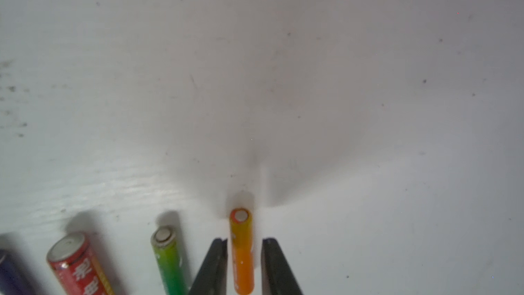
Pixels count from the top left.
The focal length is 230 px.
the orange battery at (x=242, y=254) or the green battery at (x=169, y=266) nearest fingertips:
the orange battery
shift to point the jaws at the purple battery at (x=9, y=290):
left 3.6 in, down 0.4 in
side shift to align with the red battery at (x=86, y=280):
left 2.4 in
